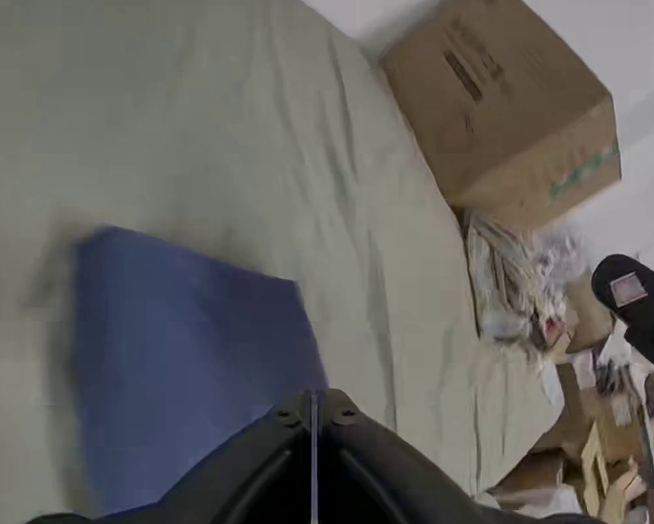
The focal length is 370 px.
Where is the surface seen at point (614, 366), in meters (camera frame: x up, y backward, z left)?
(-0.547, -1.476, -1.442)

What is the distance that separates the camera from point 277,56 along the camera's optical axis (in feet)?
1.97

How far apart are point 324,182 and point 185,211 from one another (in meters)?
0.24

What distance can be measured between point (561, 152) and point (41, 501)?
3.461ft

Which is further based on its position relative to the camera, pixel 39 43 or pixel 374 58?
pixel 374 58

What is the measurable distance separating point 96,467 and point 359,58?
1.16m

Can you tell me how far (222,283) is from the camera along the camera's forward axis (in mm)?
284

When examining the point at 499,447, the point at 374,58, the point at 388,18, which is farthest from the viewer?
the point at 374,58

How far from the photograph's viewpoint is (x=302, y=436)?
0.09m

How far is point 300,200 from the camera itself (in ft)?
1.45

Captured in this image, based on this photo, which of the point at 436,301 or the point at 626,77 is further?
the point at 626,77

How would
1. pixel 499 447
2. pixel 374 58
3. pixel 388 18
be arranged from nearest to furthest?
1. pixel 499 447
2. pixel 388 18
3. pixel 374 58

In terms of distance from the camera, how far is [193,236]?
0.991 ft

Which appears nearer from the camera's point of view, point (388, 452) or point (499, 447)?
point (388, 452)

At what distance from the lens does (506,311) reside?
2.577 ft

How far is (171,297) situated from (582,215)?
241.4 cm

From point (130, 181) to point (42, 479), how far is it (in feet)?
0.76

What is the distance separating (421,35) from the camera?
1034 millimetres

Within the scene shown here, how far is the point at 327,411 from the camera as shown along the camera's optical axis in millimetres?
95

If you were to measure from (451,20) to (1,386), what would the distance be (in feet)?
4.23

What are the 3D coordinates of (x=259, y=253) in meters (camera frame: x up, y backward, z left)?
(0.008, -0.350, 0.064)

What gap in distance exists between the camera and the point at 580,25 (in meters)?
1.07

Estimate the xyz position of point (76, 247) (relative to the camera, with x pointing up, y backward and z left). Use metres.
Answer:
(0.007, -0.219, 0.172)
